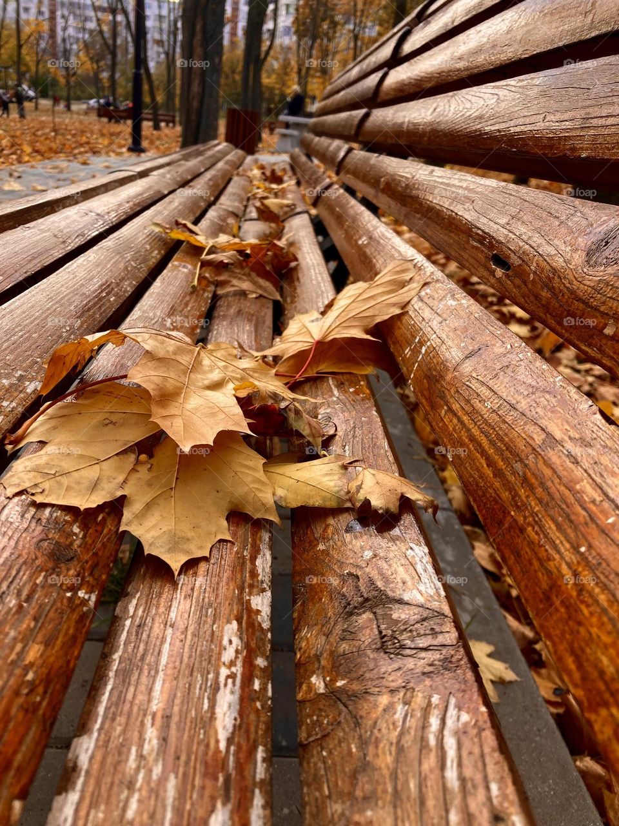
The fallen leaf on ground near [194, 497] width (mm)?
Approximately 88mm.

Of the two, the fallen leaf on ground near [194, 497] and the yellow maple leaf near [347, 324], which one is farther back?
The yellow maple leaf.

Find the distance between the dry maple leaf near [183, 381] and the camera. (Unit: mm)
Approximately 425mm.

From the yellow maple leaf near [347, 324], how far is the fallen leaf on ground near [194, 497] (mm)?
Approximately 193mm.

